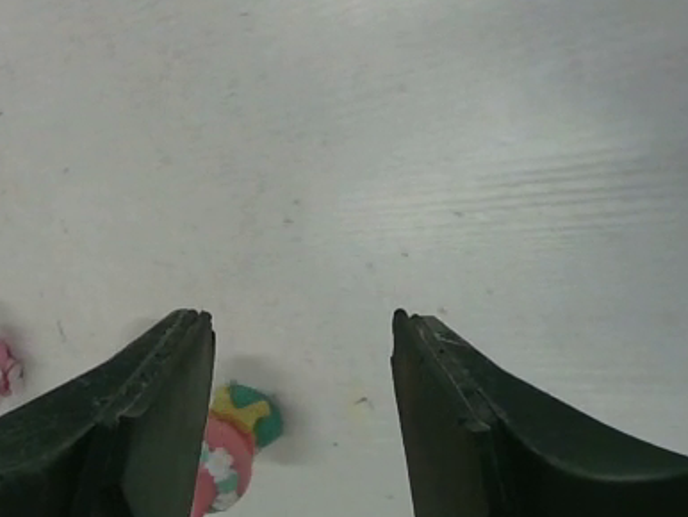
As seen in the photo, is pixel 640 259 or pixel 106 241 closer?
pixel 640 259

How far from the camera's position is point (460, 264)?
0.266 m

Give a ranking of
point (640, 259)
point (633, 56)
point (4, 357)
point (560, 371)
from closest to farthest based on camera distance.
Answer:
point (633, 56)
point (640, 259)
point (560, 371)
point (4, 357)

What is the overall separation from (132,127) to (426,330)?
22.4cm

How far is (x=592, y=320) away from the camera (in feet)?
0.830

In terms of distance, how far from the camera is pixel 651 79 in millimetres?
214

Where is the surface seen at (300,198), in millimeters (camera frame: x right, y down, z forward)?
(-18, -24, 285)

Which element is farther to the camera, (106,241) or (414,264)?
(106,241)

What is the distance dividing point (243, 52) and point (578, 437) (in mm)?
223

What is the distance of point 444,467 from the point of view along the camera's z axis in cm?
10.1

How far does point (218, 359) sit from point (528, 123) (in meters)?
0.187

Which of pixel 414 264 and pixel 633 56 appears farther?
pixel 414 264

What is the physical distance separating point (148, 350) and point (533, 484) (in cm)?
6.8

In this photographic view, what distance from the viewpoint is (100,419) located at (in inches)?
3.27

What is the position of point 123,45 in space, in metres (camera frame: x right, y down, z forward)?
(-0.095, -0.092, 0.291)

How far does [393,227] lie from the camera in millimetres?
272

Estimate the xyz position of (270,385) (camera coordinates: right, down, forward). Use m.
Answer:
(-0.035, 0.059, 0.333)

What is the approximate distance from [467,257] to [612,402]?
73 millimetres

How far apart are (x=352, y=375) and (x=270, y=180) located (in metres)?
0.091

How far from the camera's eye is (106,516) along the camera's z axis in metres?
0.075

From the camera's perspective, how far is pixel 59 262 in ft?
1.195

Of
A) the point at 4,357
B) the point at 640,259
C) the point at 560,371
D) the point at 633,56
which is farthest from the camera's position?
the point at 4,357

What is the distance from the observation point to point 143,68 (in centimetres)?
29.1
